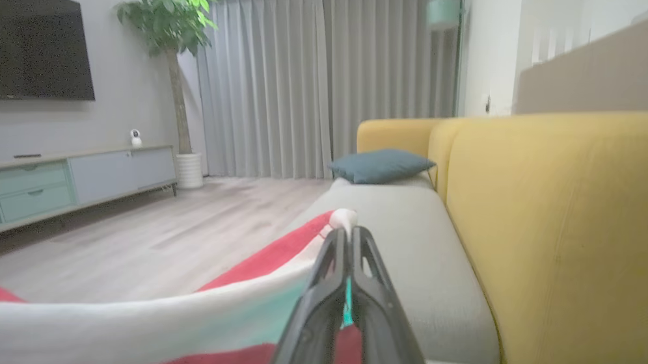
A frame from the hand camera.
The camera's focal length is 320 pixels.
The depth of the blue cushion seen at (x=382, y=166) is 168.0 centimetres.
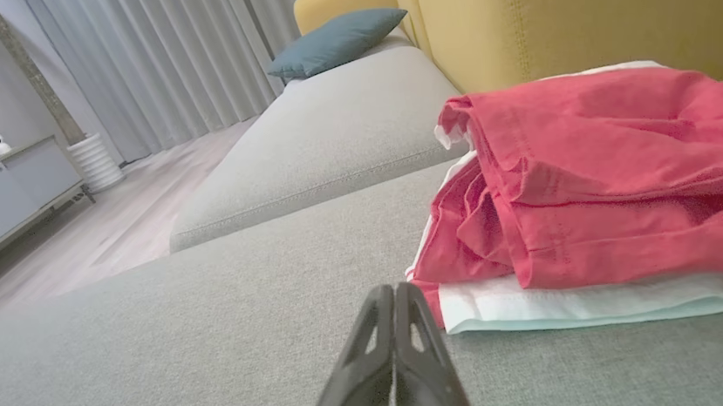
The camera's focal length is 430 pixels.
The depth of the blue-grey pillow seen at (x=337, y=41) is 169.7 centimetres.
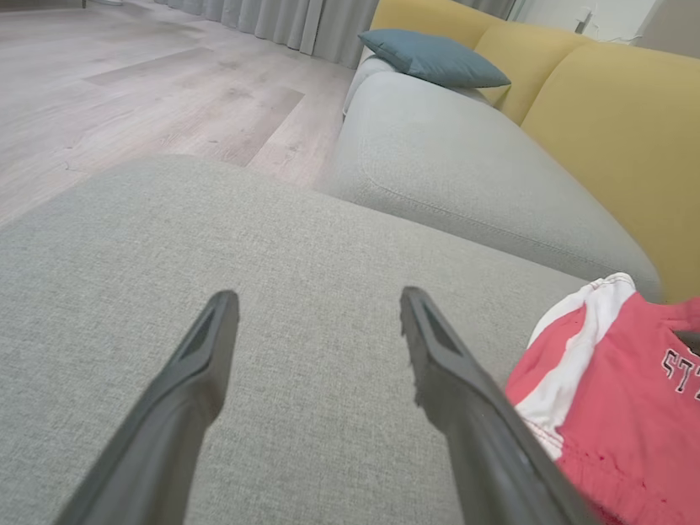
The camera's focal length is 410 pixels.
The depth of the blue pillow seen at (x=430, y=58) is 155.7 centimetres.
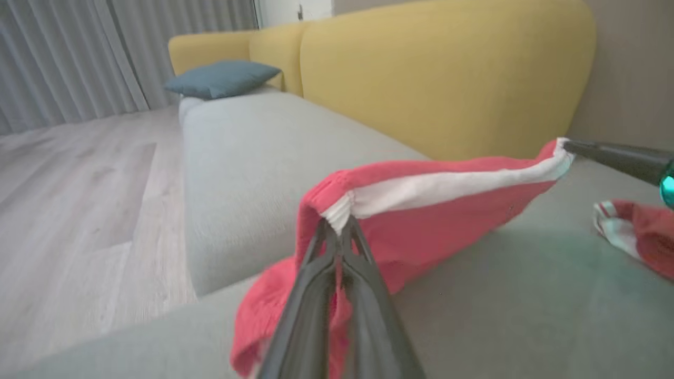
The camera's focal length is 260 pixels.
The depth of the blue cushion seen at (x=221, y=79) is 129.7 centimetres.
